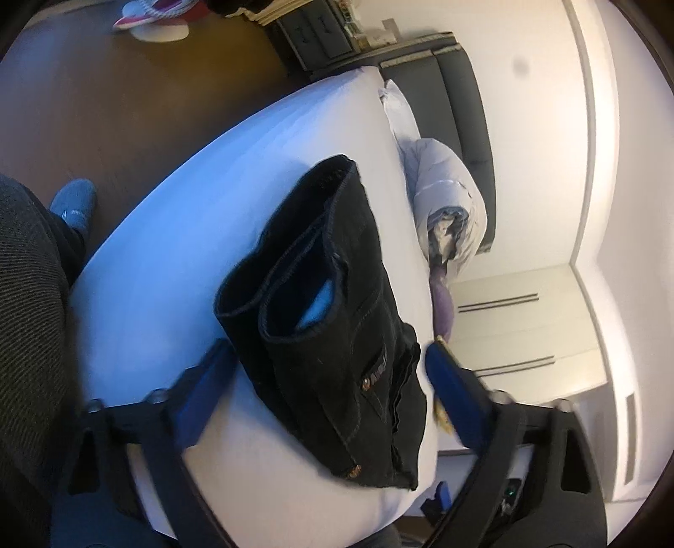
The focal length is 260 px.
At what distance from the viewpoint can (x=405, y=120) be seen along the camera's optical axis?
130.2 cm

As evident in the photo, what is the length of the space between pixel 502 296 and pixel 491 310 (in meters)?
0.208

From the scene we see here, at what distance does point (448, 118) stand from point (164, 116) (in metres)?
1.713

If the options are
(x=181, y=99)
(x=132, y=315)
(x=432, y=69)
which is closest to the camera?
(x=132, y=315)

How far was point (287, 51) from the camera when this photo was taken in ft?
3.926

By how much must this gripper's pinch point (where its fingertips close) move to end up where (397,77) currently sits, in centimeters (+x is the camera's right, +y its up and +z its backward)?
(43.3, 131.6, -118.4)

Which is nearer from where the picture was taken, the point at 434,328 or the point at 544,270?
the point at 434,328

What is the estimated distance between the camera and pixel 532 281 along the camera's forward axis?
227.2 cm

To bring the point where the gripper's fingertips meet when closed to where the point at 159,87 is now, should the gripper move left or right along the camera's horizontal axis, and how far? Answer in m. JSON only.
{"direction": "left", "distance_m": 0.582}

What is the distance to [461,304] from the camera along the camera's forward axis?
259.9cm

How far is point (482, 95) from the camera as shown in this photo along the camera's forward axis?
52.23 inches

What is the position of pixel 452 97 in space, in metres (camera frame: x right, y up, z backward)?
(0.838, 1.208, -1.351)

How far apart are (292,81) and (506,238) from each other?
2.327m

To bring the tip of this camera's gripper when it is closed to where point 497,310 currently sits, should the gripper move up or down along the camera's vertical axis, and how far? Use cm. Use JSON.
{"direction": "down", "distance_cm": 36.3}

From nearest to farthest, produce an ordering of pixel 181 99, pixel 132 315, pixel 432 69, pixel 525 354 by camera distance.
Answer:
pixel 132 315 < pixel 181 99 < pixel 432 69 < pixel 525 354

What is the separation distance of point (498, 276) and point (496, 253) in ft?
1.202

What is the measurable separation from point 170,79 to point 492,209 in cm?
237.3

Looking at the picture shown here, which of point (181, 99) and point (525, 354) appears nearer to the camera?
point (181, 99)

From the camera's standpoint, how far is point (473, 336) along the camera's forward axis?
7.720ft

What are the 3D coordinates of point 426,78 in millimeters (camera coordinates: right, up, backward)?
(635, 1292, -1290)

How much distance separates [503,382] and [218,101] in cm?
298.1

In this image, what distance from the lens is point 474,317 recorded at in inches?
96.43

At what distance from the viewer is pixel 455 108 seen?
140.1 cm

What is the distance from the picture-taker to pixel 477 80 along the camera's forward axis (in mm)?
1259

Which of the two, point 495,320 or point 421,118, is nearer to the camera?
point 421,118

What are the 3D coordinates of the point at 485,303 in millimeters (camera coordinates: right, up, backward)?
(1670, -327, -2456)

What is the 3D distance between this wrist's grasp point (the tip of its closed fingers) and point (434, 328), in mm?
1388
